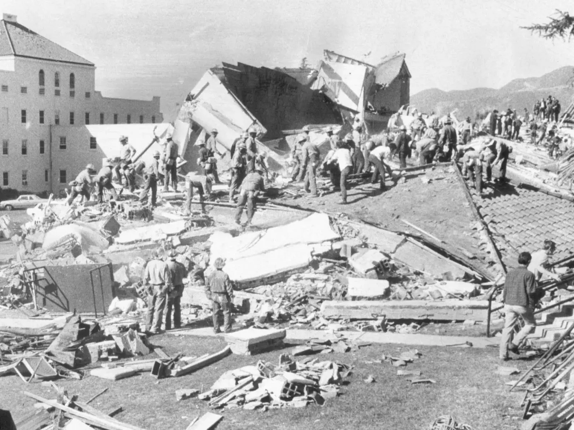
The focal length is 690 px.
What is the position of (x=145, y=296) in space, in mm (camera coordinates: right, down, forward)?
(-3249, 1870, 15733)

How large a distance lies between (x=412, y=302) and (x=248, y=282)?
12.8 feet

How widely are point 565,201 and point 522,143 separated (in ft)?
41.7

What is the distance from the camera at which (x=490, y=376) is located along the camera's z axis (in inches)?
364

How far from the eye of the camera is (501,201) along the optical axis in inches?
730

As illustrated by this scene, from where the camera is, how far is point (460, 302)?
12.6m

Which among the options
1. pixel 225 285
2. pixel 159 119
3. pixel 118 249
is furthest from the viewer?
pixel 159 119

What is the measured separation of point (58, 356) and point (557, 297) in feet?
28.5

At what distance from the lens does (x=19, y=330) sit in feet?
41.6

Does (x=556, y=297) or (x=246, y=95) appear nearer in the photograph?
(x=556, y=297)

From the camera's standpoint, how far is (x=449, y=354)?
10462 mm

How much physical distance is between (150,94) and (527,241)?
49.0m

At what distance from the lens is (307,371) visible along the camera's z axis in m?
9.63

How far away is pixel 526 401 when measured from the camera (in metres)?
7.77

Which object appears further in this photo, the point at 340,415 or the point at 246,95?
the point at 246,95

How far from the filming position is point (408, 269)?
15315 mm

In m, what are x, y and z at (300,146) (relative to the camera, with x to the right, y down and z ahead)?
(0.43, -2.22, 22.36)

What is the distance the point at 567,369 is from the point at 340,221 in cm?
1010

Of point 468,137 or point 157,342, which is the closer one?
point 157,342

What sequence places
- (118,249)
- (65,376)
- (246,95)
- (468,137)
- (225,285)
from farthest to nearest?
(246,95), (468,137), (118,249), (225,285), (65,376)

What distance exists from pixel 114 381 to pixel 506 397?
5.39m

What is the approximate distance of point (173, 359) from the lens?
1050 centimetres

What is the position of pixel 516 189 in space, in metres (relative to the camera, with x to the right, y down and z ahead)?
(6.31, -0.70, 19.40)
